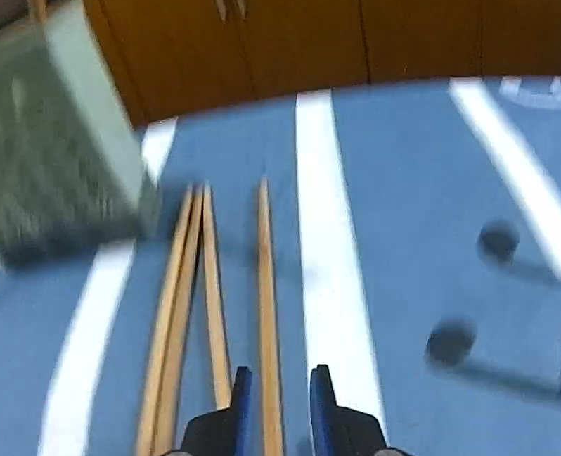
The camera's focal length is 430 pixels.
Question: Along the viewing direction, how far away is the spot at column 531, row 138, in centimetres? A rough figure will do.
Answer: 27 cm

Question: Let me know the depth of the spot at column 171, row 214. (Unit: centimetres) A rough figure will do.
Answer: 27 cm

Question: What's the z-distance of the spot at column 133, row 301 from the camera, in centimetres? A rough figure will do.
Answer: 22 cm

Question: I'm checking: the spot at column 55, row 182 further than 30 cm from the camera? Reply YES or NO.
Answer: NO

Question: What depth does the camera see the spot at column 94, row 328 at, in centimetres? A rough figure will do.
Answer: 21 cm

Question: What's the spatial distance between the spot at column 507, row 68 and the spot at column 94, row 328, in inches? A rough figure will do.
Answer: 62 in

